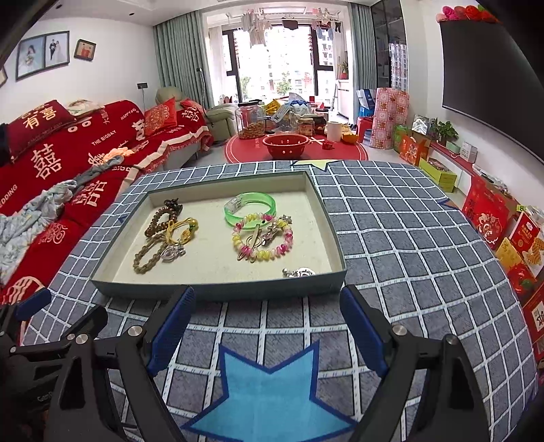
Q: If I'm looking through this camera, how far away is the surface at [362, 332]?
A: About 7.8 centimeters
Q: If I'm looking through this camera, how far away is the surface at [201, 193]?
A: About 34.5 centimeters
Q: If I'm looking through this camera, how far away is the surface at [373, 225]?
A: About 26.4 centimeters
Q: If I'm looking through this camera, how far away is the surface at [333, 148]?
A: About 86.0 centimeters
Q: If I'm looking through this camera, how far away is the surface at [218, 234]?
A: About 27.4 centimeters
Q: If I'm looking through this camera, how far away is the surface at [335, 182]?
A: About 36.7 centimeters
